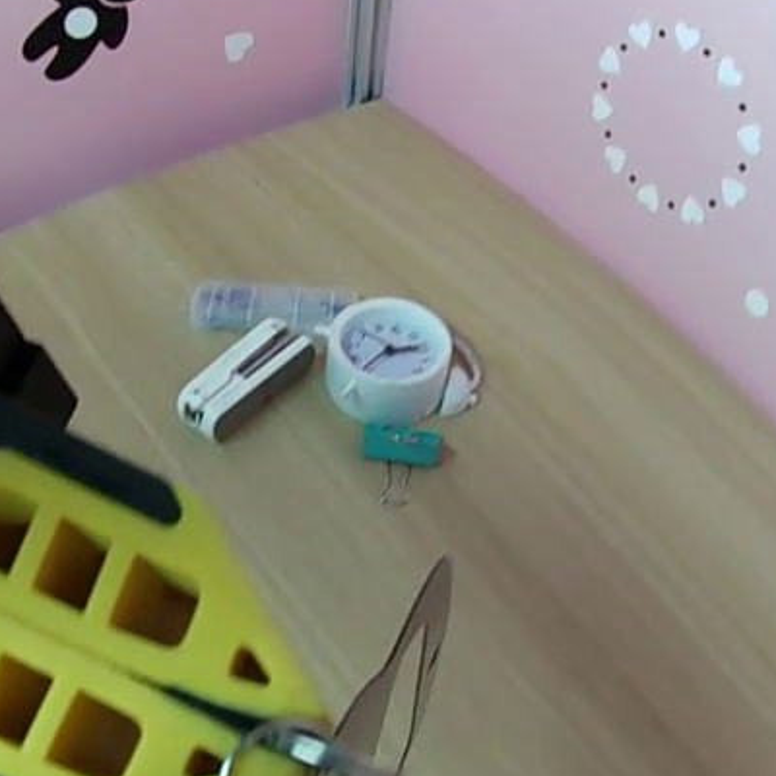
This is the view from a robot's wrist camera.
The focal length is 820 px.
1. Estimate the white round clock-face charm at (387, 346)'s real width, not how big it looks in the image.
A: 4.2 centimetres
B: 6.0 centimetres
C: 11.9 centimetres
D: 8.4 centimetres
D
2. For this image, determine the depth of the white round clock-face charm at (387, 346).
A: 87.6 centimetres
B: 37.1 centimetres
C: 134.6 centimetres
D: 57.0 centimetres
D
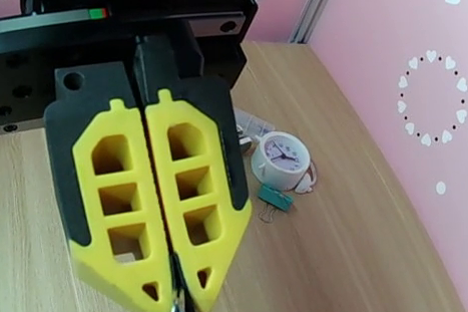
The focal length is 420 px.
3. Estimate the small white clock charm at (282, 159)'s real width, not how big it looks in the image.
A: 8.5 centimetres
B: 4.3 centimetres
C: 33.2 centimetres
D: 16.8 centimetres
A
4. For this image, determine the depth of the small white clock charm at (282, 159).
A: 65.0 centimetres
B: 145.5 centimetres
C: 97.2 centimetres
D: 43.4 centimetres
A
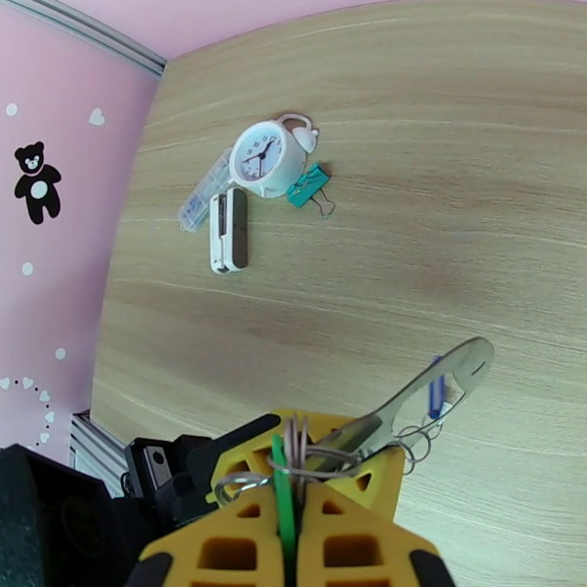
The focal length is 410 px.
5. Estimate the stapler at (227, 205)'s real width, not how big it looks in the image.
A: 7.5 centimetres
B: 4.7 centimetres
B
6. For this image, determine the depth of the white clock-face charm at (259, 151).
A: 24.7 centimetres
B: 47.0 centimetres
B
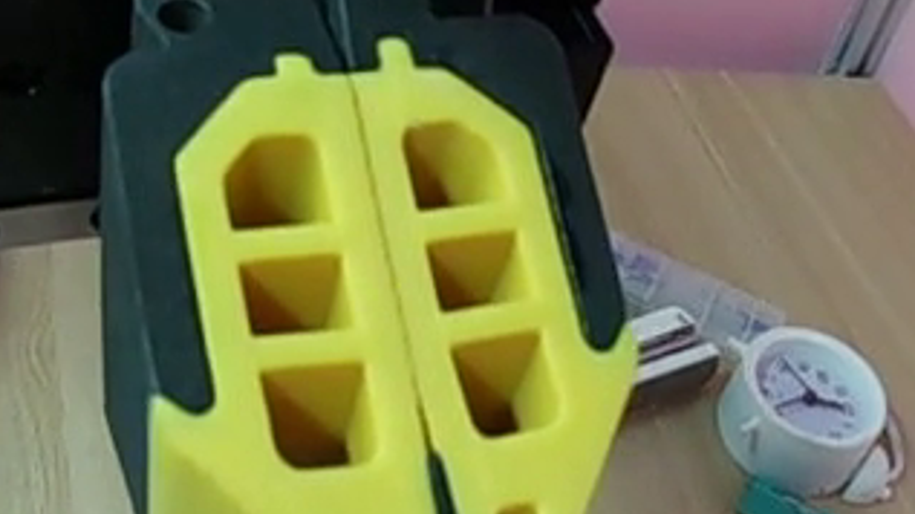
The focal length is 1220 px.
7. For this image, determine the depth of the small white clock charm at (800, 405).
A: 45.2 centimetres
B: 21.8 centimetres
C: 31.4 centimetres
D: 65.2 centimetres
D
